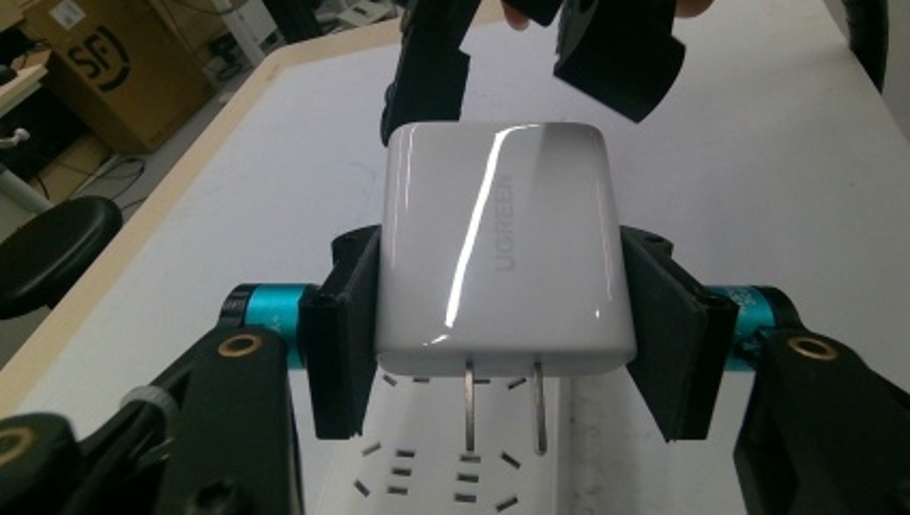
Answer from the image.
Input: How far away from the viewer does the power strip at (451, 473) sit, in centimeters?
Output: 16.0 centimeters
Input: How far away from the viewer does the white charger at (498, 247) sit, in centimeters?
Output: 9.2 centimeters
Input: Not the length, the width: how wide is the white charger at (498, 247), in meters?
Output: 0.048 meters
